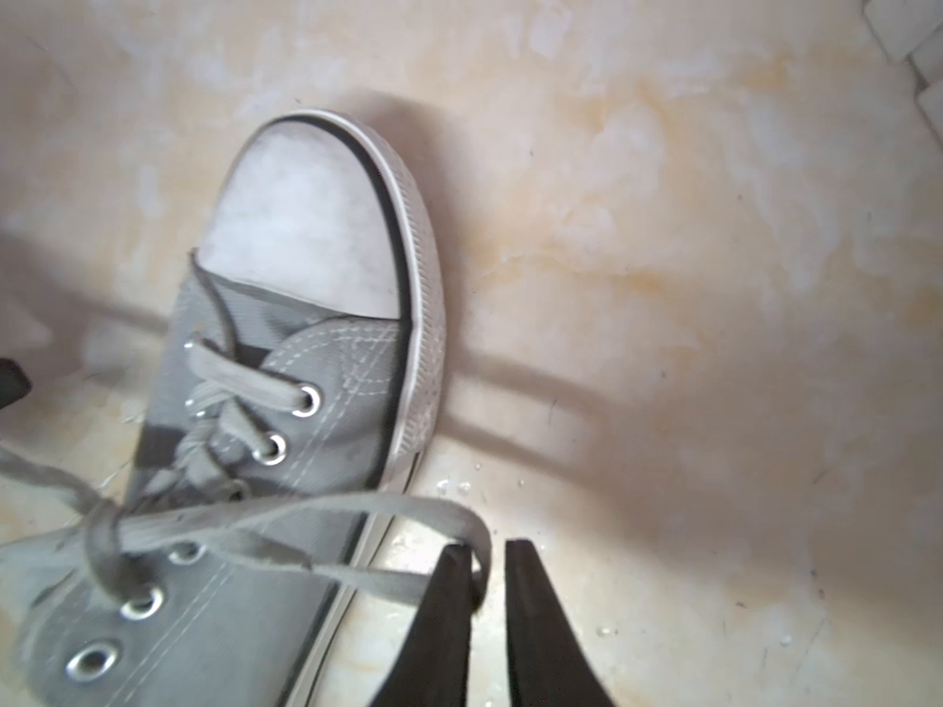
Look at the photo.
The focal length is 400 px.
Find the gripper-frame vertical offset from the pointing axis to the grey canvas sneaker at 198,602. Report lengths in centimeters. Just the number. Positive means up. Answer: -2.3
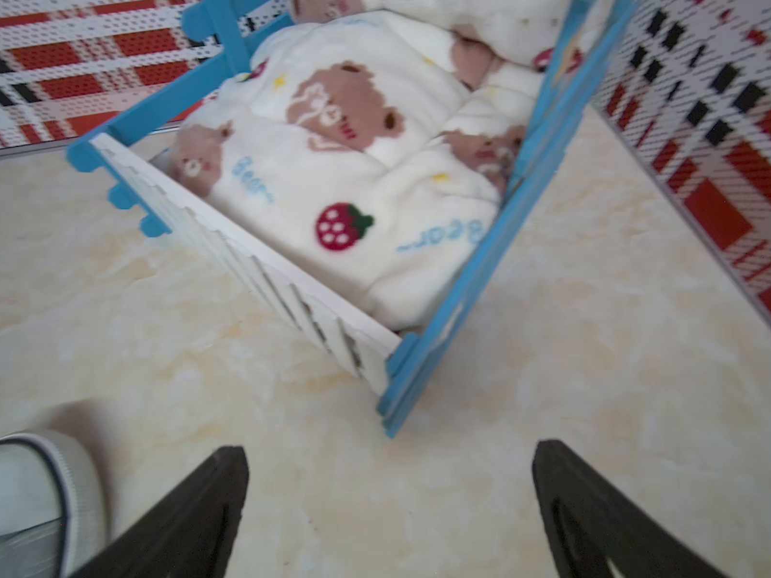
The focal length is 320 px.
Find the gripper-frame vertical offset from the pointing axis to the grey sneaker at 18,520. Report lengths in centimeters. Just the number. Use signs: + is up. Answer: -10.3
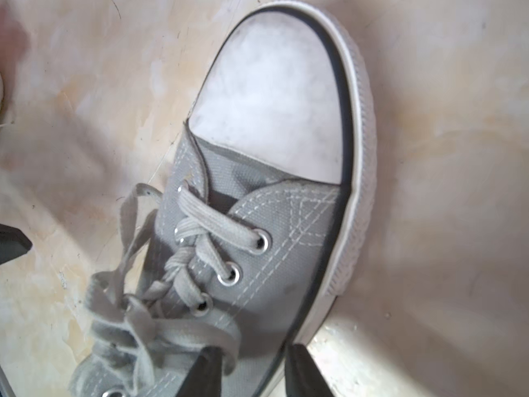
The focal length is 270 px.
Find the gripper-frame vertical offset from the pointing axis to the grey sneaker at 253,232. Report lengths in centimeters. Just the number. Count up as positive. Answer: 3.7
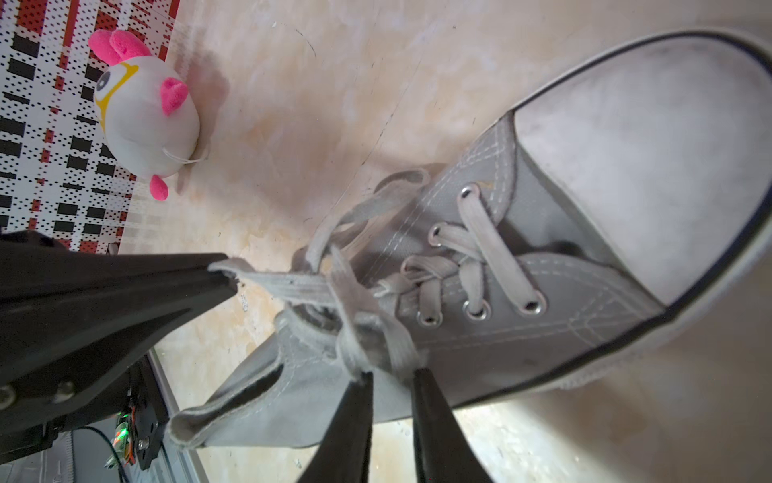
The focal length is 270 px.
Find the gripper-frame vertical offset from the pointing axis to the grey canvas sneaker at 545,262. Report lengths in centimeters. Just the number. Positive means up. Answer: 4.4
